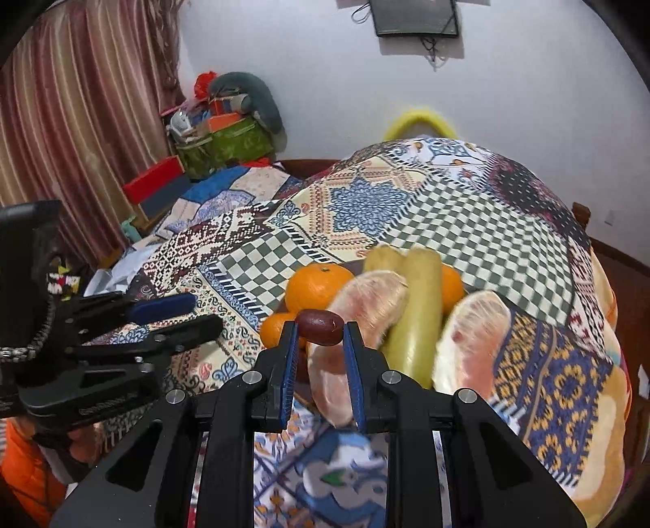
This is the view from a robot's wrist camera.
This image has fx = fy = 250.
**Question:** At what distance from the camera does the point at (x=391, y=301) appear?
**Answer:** 15.1 cm.

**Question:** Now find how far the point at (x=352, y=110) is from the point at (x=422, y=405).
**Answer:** 145.9 cm.

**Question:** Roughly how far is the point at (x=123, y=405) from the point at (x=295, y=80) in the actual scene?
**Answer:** 161.4 cm.

